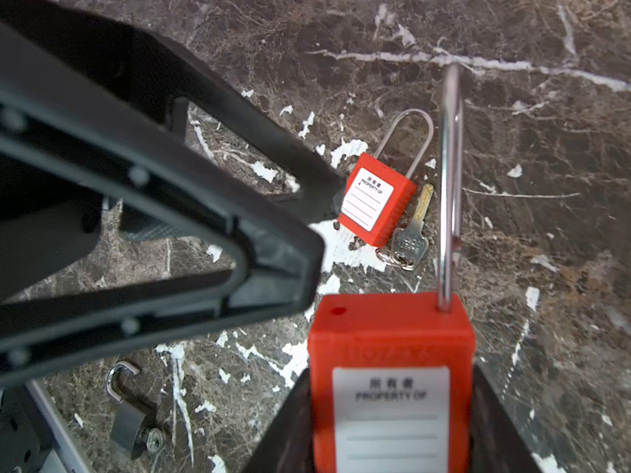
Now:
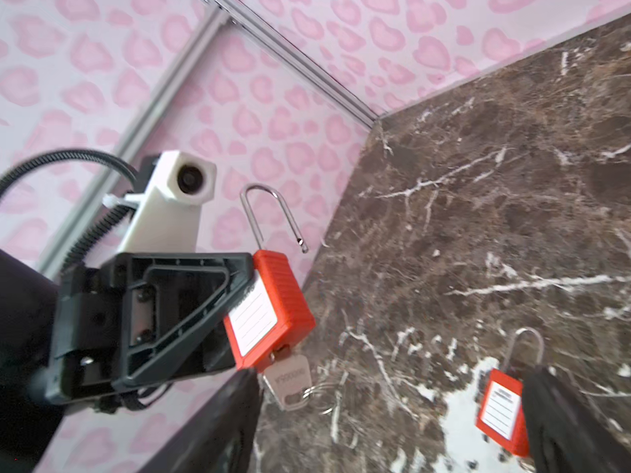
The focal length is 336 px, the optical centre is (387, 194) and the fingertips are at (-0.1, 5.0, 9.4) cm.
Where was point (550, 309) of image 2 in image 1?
[448, 94]
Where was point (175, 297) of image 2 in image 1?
out of view
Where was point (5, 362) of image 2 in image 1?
out of view
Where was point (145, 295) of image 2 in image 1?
out of view
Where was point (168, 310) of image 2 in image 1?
out of view
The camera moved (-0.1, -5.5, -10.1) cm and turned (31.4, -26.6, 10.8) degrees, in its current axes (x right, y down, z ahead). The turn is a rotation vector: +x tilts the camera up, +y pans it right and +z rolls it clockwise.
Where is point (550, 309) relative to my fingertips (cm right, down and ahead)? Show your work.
Match in image 1: (448, 94)
Lens distortion: small
Without the rotation = (448, 94) rotated by (-31.4, 26.6, -10.8) degrees = (632, 255)
Shift in x = 632 - 550 = 82 px
Pixels from centre = 632 - 387 = 245 px
Depth = (focal length × move right - pixels from centre × move ahead) / shift = (336 × (-0.1) - 245 × (-10.1)) / 82 = (-33.6 - (-2474.5)) / 82 = 2440.9 / 82 = 29.8 cm
Right of the camera ≈ 14.4 cm
Down from the camera ≈ 9.6 cm
From the fingertips = (right, down, depth) - fingertips = (14.4, 9.6, 29.8) - (-0.1, 5.0, 9.4) = (14.5, 4.6, 20.4) cm
If I closed now, would that point be between the fingertips? no
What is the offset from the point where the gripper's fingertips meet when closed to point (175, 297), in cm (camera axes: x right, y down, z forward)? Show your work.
Match in image 1: out of view, so can't triangulate
Estimated depth ≈ 19.5 cm
Right of the camera ≈ -12.4 cm
Down from the camera ≈ 5.6 cm
From the fingertips = (right, down, depth) - fingertips = (-12.4, 5.6, 19.5) - (-0.1, 5.0, 9.4) = (-12.3, 0.6, 10.1) cm
If I closed now, would that point be between the fingertips? no
